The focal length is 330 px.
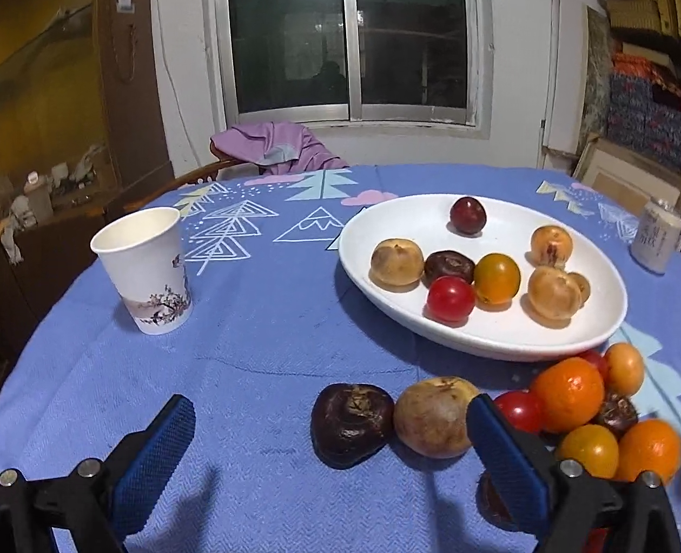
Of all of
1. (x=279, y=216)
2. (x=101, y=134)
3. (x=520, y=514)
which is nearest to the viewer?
(x=520, y=514)

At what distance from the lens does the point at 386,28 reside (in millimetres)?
1138

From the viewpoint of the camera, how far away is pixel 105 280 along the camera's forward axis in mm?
296

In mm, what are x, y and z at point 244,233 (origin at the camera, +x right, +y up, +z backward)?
(-112, 51, -379)

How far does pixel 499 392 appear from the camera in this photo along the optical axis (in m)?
0.180

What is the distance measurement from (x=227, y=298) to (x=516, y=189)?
0.484m

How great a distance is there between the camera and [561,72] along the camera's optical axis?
105.1 centimetres

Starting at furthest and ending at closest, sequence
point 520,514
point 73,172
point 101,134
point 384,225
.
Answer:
point 73,172, point 101,134, point 384,225, point 520,514

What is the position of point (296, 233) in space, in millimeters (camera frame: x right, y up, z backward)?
(-49, 49, -368)

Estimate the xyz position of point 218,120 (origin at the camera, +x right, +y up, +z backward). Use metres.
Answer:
(-0.507, 0.671, -1.236)

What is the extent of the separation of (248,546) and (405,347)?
0.155 meters

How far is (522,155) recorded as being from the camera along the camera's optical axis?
52.32 inches

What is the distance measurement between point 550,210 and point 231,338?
480 mm

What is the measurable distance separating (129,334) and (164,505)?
15.2 cm

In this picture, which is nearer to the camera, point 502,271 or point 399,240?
point 502,271

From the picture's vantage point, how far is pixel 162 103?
1112mm

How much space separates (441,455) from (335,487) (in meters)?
0.053

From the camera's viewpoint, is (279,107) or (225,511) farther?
(279,107)

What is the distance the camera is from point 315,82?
1286mm

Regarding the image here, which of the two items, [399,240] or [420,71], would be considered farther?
[420,71]

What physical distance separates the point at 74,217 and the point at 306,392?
39.66 inches

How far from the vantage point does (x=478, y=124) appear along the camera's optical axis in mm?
1332

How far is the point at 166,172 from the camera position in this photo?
3.896ft
